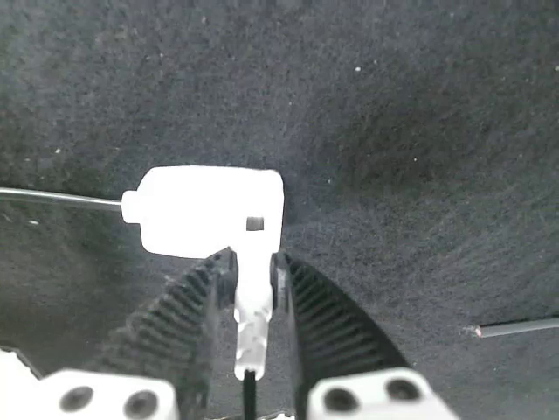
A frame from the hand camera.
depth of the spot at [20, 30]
11.0 centimeters.
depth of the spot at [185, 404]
7.7 centimeters.
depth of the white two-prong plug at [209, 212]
13.7 centimeters.
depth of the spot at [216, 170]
13.8 centimeters.
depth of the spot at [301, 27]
10.8 centimeters.
